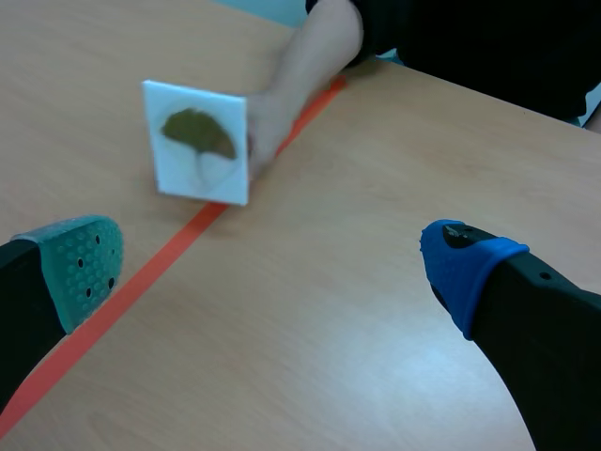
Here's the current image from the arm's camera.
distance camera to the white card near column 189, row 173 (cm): 33.9
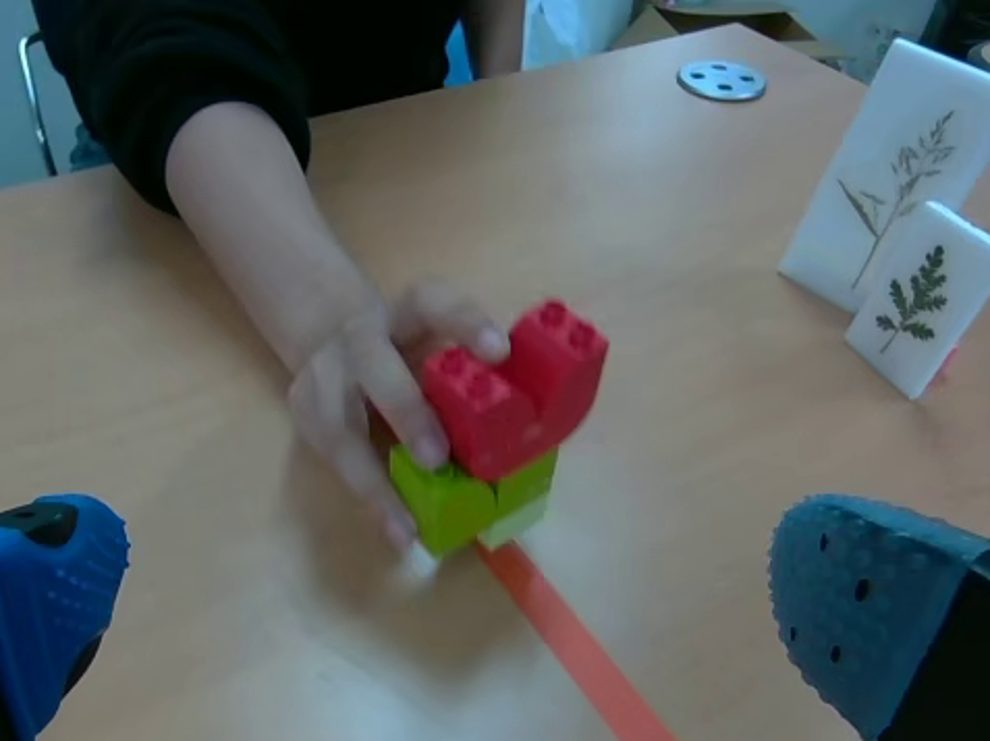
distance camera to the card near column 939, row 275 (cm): 42.6
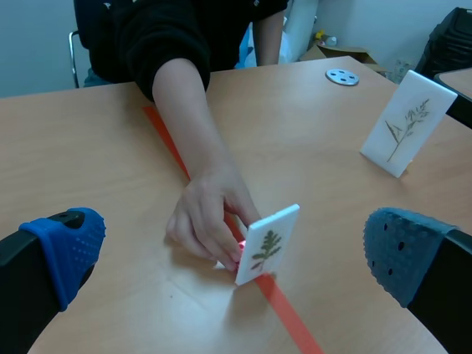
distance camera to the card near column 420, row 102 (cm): 45.7
